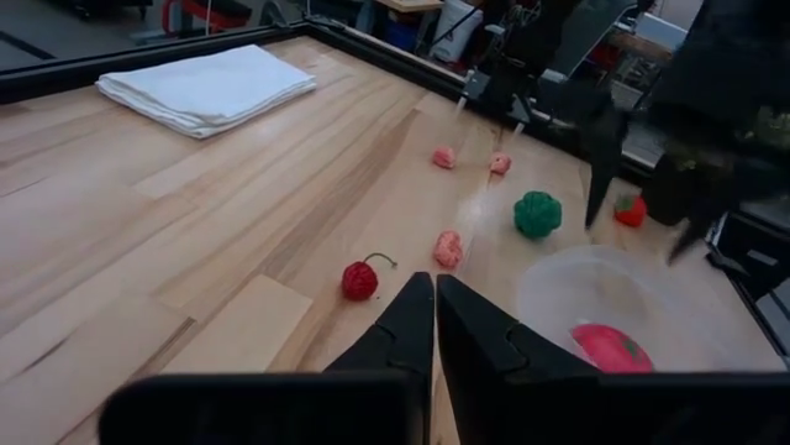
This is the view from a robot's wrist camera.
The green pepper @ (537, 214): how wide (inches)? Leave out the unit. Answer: 1.9
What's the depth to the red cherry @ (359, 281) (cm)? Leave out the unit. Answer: 28.0
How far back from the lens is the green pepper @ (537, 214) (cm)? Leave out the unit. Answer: 41.4
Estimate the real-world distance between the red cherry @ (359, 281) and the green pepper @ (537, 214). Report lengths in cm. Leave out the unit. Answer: 22.4
